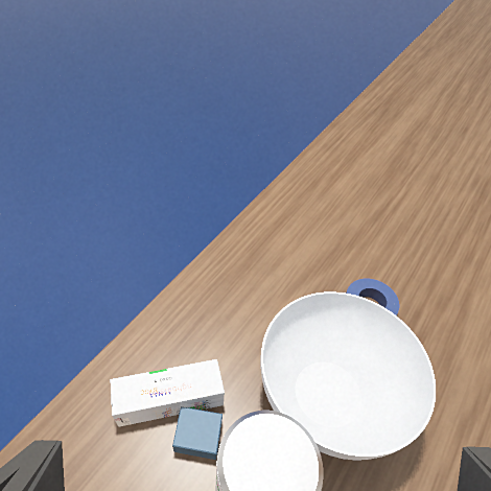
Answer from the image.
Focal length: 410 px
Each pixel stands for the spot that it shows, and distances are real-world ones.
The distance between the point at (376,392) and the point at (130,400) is 9.6 inches.
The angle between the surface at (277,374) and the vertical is 40°.
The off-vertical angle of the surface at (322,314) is 22°.
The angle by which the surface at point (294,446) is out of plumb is 90°.
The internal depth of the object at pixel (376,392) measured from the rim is 2.9 inches.
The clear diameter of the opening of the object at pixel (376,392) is 5.8 inches.
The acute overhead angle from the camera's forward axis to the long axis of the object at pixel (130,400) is 71°.
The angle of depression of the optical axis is 50°.
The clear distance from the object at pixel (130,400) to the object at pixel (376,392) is 1.5 inches.
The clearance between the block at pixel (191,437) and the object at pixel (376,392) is 1.9 inches.
